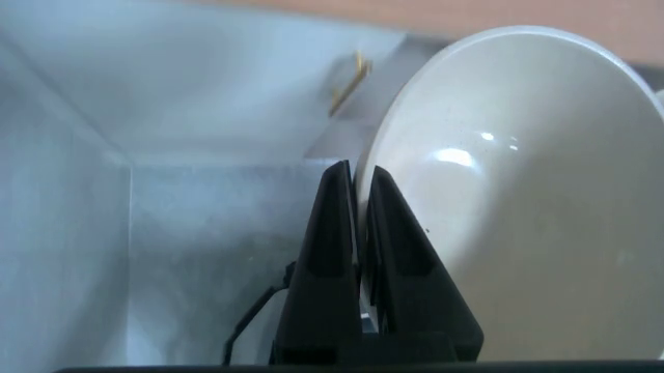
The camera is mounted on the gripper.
**So how far is the cream bowl at (519,197) from the brass handle at (352,82)?
[A] 0.131 meters
[B] 0.607 meters
[C] 0.282 meters**
C

**So how far is the surface at (126,270) from the surface at (253,179)?
[A] 0.383 meters
[B] 0.558 meters
[C] 0.180 meters
[D] 0.262 meters**
A

**So how far is the surface at (242,326) from the surface at (172,289)?
[A] 0.206 meters
[B] 0.134 meters**
A

